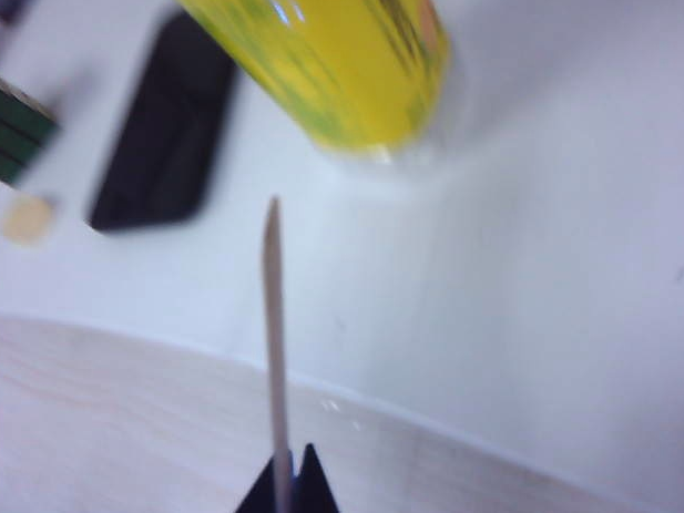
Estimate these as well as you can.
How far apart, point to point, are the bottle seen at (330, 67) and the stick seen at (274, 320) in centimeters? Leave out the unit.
10.6
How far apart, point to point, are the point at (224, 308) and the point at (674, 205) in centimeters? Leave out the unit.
17.6
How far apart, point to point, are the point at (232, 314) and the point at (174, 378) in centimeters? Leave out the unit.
10.7
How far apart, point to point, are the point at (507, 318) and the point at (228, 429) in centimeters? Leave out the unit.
17.3
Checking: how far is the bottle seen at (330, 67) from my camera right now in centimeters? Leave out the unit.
15.0
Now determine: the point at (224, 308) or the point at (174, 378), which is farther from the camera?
point at (174, 378)
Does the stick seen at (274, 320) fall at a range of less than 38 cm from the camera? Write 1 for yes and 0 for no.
1
